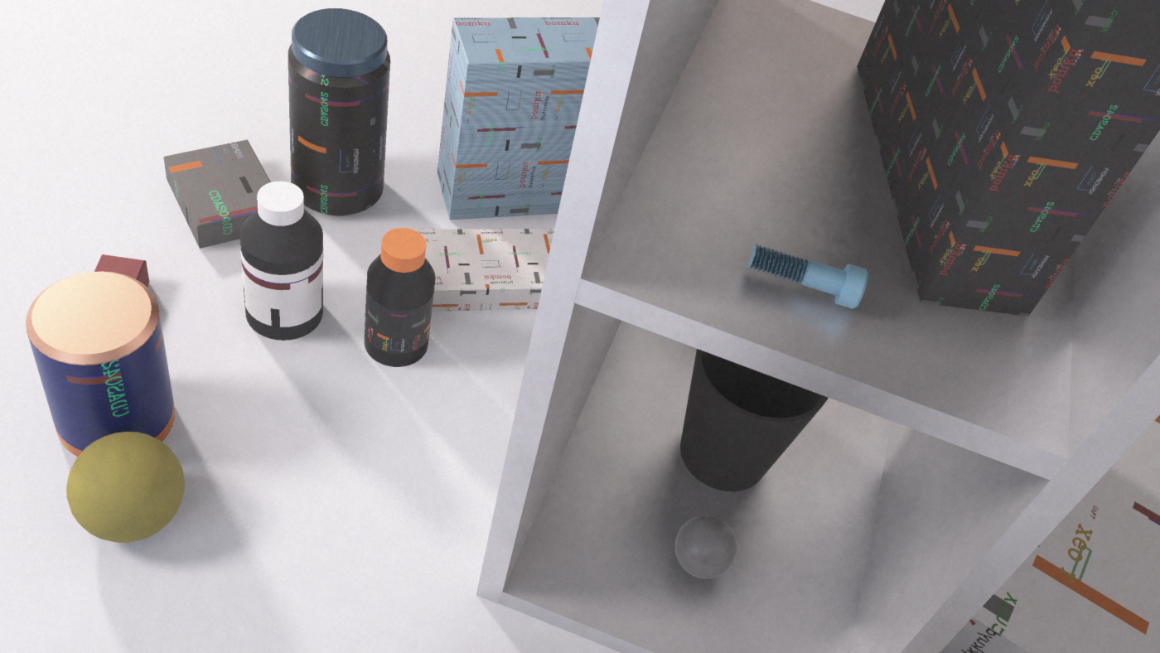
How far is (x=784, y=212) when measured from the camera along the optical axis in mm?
541

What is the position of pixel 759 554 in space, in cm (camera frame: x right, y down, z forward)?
(12.0, 15.2, 74.7)

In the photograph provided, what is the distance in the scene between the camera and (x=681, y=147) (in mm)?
560

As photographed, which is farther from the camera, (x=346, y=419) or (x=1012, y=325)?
(x=346, y=419)

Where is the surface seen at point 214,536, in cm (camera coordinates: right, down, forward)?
(-23.1, 13.2, 70.5)

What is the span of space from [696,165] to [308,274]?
337mm

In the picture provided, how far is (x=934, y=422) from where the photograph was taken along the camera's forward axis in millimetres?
477

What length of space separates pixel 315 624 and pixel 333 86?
1.239ft

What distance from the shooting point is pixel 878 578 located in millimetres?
707

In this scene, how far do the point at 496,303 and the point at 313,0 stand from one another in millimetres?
432

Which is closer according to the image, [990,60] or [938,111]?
[990,60]

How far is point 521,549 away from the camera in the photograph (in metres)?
0.719

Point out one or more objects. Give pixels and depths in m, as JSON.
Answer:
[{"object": "ball", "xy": [706, 547], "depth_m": 0.700}, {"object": "cup", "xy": [736, 433], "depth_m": 0.714}]

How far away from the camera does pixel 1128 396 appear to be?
1.423 feet

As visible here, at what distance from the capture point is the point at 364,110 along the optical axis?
833 millimetres

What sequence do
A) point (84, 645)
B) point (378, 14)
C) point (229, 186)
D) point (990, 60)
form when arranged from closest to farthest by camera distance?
point (990, 60) → point (84, 645) → point (229, 186) → point (378, 14)

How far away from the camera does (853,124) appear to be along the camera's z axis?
599 mm

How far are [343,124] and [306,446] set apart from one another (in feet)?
0.800
